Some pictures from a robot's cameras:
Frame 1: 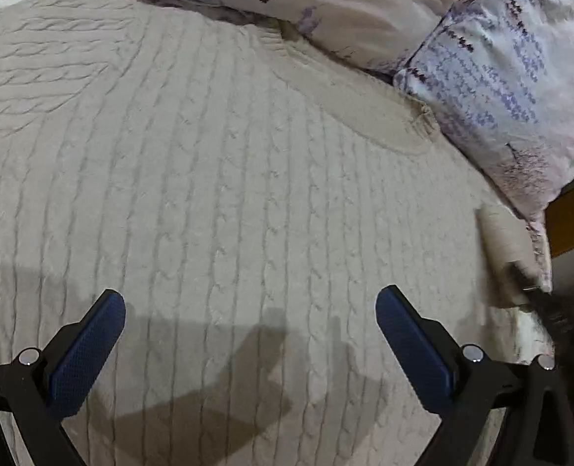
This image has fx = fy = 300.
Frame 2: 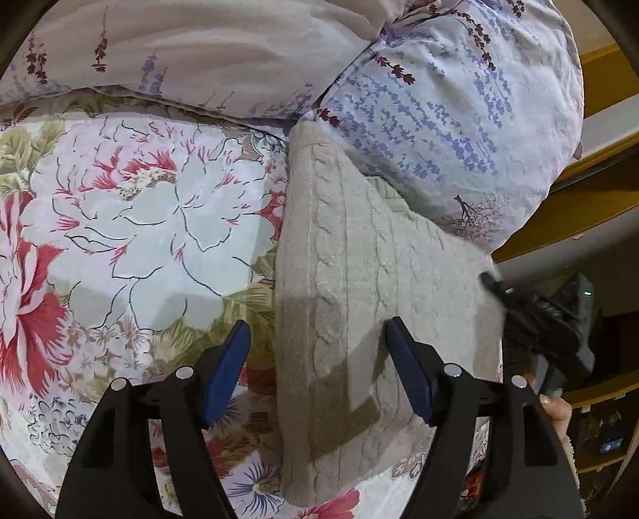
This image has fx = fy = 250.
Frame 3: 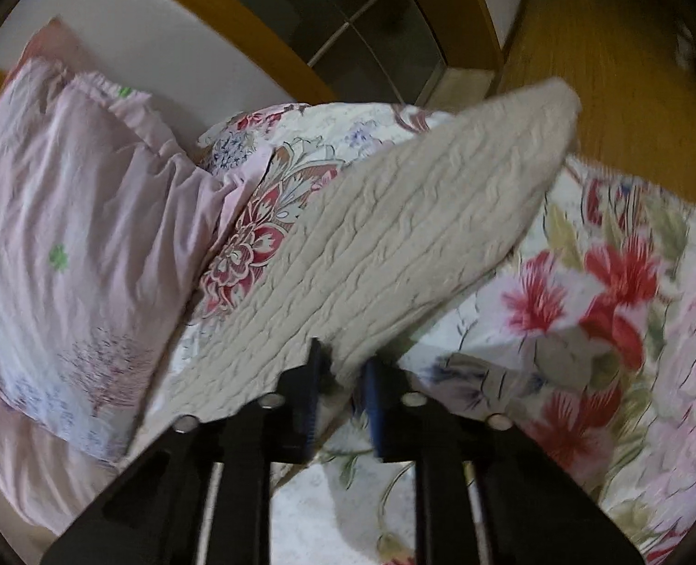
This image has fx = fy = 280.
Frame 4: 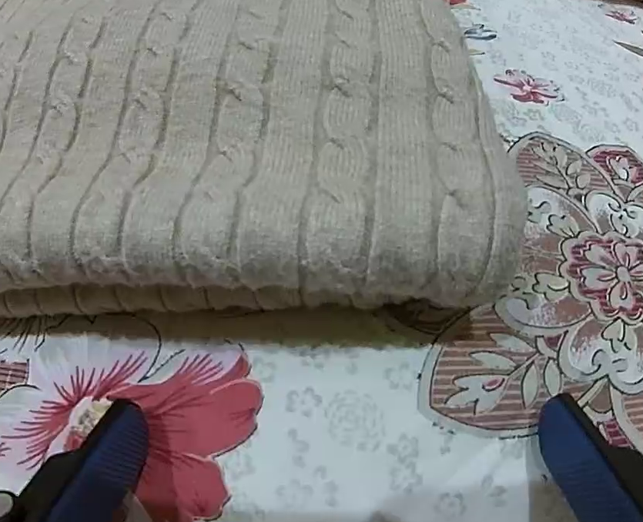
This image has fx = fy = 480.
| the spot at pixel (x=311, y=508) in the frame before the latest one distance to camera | 0.113 m |
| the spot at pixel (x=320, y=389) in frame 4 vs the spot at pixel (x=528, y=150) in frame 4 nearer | The spot at pixel (x=320, y=389) in frame 4 |
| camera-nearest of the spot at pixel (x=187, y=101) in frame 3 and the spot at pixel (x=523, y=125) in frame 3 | The spot at pixel (x=523, y=125) in frame 3 |
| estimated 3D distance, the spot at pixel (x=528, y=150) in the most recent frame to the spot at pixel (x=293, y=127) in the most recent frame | 0.095 m |
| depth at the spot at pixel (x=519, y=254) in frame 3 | 0.101 m |
